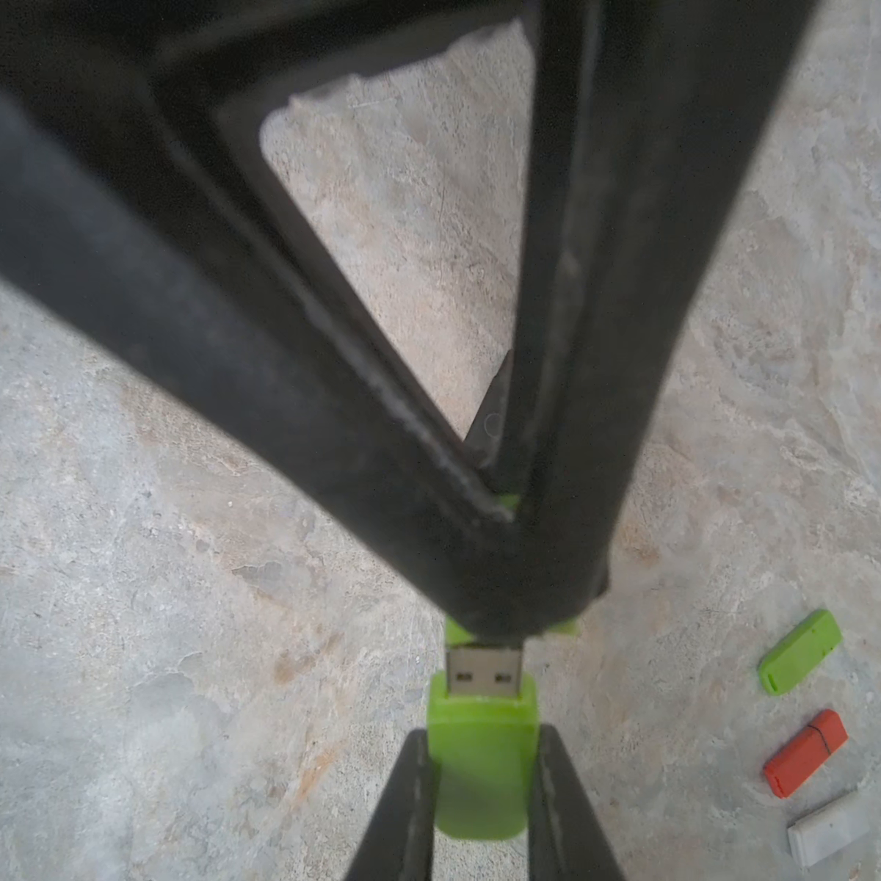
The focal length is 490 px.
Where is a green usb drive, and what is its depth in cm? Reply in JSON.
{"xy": [815, 637], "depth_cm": 28.2}
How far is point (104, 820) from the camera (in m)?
0.188
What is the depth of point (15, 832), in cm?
18.0
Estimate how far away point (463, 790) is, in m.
0.084
